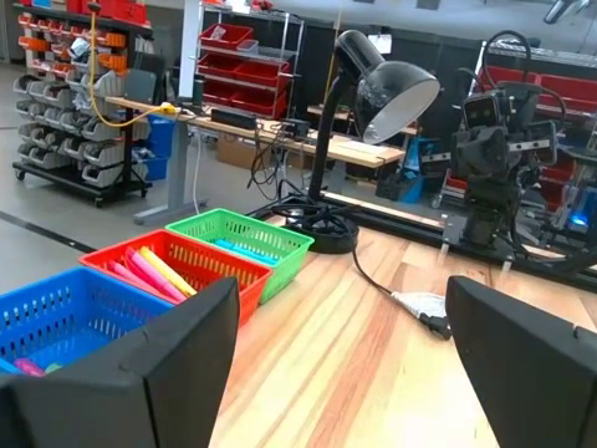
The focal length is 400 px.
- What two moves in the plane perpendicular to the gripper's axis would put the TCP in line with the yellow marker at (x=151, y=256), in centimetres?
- 17.7 centimetres to the left and 11.6 centimetres down.
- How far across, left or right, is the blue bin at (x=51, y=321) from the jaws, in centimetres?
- 22.7 centimetres to the left.
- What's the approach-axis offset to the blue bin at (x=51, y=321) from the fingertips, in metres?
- Roughly 0.189 metres.
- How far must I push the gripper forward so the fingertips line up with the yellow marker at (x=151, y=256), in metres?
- Roughly 0.285 metres.
